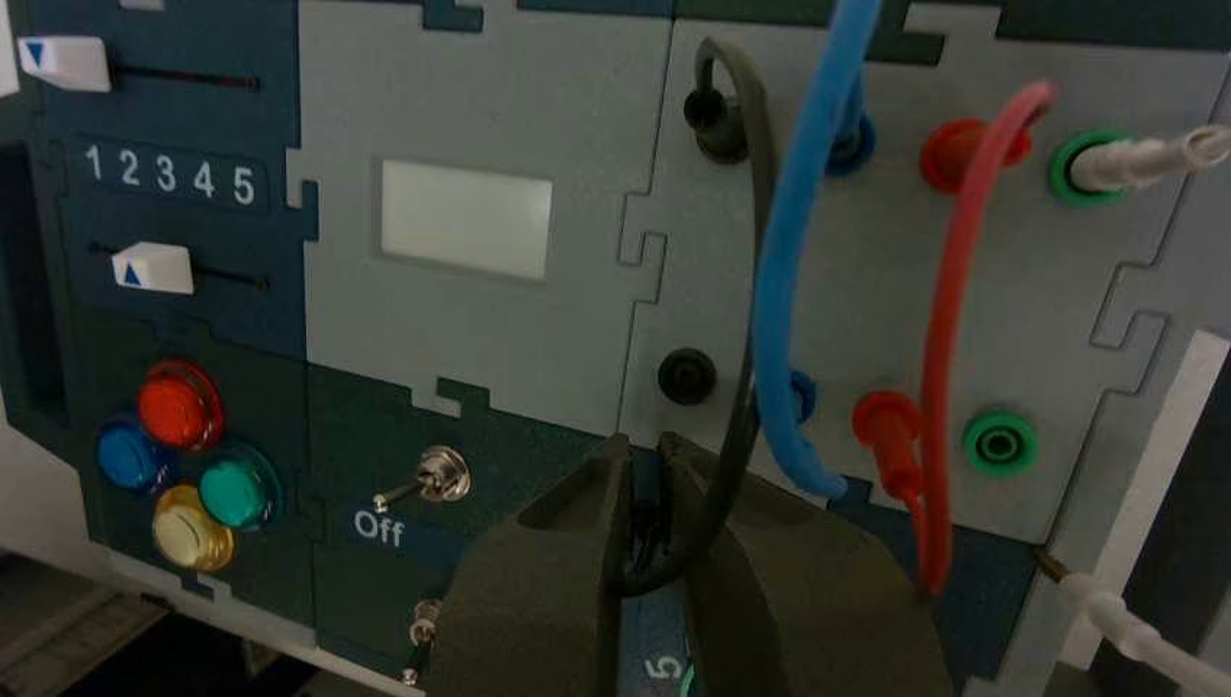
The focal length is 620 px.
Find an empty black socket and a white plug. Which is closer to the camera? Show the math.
Empty black socket: pixel (685, 375), depth ≈ 14.7 cm
White plug: pixel (1147, 159), depth ≈ 9.0 cm
Compare the depths: 9.0 < 14.7
Closer: white plug
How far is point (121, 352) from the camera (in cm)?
20.9
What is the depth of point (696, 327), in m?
0.145
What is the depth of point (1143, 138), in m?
0.110
